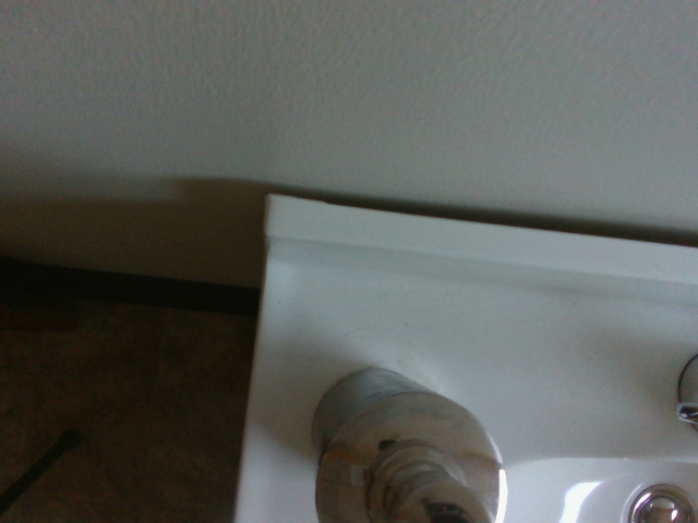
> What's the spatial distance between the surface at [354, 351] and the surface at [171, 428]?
Approx. 900 millimeters
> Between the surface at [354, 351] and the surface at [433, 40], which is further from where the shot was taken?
The surface at [354, 351]
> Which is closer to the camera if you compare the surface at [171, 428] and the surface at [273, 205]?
The surface at [273, 205]
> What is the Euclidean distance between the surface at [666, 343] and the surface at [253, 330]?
Approx. 889 millimeters
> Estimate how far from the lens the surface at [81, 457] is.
Approx. 1165 millimeters
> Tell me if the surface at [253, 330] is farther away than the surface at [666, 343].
Yes
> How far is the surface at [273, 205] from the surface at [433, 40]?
Approx. 166 millimeters
